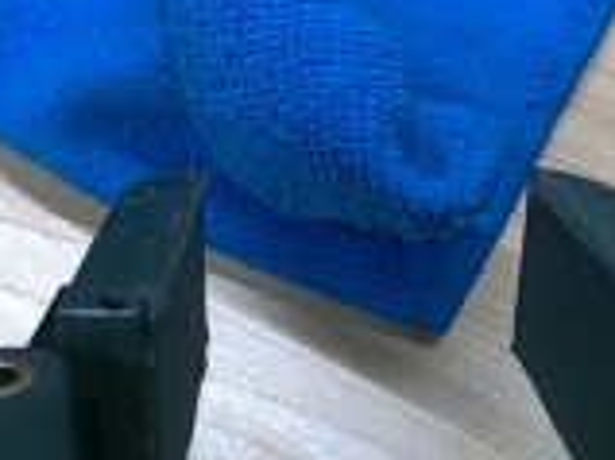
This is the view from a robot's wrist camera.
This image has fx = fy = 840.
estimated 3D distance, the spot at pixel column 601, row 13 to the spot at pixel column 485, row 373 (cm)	8
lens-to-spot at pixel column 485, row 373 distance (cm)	14
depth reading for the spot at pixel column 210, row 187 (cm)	15
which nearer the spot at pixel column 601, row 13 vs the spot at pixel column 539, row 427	spot at pixel column 539, row 427
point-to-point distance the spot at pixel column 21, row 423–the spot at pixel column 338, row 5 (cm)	8
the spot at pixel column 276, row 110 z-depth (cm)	12
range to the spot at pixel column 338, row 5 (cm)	12
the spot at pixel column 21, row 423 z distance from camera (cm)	6
